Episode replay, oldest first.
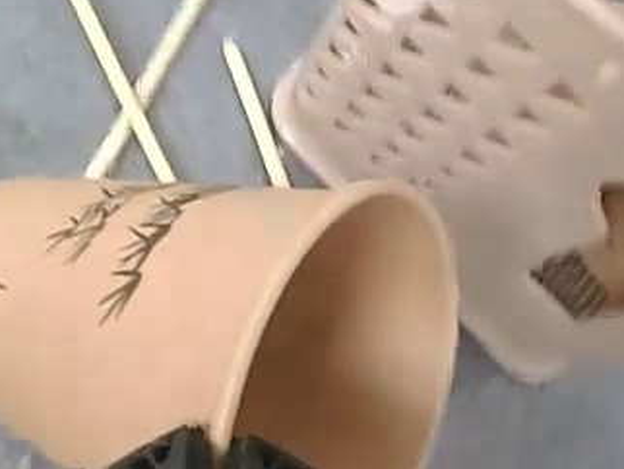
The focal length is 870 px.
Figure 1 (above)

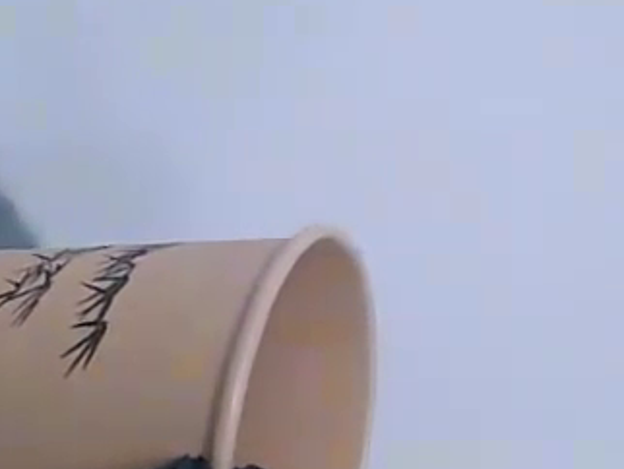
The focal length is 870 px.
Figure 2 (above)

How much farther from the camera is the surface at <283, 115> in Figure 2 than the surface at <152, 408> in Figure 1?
32.5 cm

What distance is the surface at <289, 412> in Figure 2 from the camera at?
19.6 cm

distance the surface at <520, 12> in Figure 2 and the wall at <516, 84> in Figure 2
3.6 cm

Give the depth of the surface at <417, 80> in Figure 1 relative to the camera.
22.6 cm

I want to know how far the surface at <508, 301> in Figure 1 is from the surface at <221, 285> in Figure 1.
16.2 cm

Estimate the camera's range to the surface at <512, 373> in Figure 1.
31.6 cm

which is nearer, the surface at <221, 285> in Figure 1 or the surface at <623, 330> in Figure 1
the surface at <221, 285> in Figure 1

